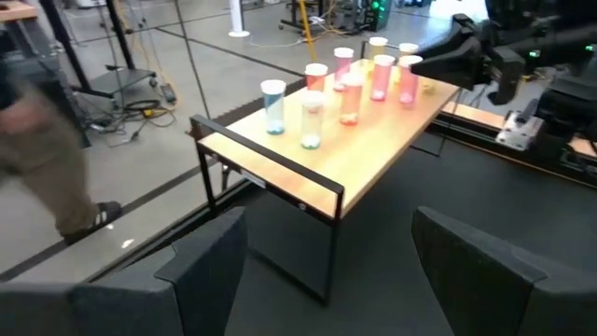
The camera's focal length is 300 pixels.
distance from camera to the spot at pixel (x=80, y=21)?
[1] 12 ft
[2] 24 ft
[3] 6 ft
1
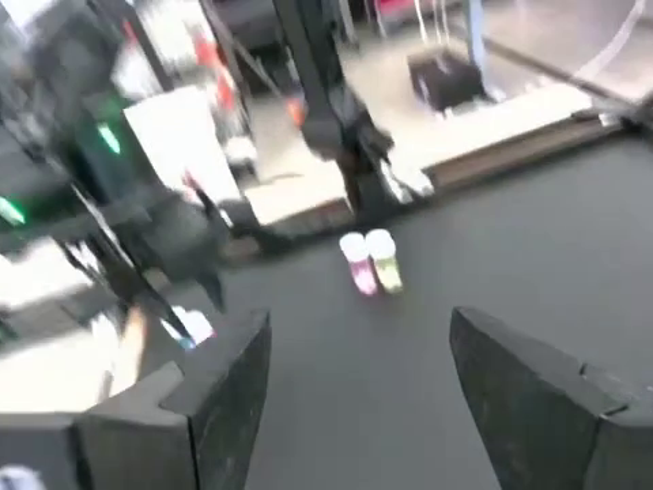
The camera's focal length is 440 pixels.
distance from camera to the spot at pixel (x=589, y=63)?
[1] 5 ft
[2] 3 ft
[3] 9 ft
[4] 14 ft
3
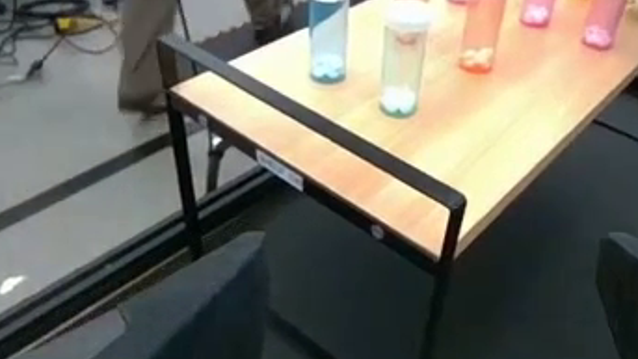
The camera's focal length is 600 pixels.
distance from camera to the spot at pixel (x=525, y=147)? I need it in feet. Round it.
1 ft
